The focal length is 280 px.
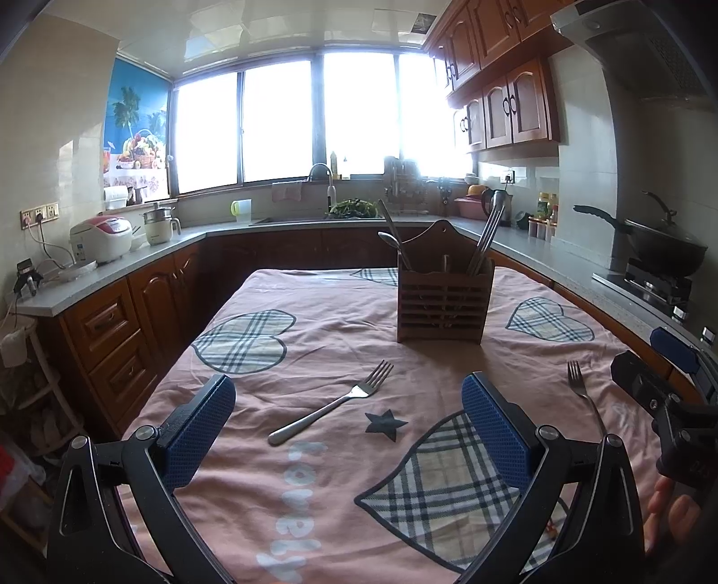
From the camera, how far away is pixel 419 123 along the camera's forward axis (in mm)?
1908

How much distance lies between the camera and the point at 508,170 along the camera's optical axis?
5.030 ft

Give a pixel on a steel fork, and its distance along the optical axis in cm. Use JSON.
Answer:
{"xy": [334, 404], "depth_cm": 29.5}

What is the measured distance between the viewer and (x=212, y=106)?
5.899ft

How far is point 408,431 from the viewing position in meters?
0.26

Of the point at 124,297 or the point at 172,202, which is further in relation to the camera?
the point at 172,202

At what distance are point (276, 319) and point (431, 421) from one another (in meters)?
0.33

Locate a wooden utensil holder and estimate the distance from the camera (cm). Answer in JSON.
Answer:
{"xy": [443, 302], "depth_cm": 39.2}

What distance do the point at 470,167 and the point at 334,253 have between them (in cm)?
144.4

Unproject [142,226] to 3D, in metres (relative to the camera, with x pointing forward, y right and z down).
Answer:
(1.342, -1.261, -0.425)

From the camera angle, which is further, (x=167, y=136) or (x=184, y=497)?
(x=167, y=136)

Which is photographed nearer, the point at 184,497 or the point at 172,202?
the point at 184,497

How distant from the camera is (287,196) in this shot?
191.2 centimetres

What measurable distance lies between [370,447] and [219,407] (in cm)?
19.7

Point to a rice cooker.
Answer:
(101, 238)

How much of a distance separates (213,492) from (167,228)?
4.777 feet

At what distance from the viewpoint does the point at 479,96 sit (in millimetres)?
1226

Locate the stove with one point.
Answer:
(649,287)

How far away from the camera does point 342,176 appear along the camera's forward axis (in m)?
1.91

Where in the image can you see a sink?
(299, 220)

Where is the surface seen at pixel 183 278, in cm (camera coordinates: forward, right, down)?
(127.0, -84.3, -8.6)

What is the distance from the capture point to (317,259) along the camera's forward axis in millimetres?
1553
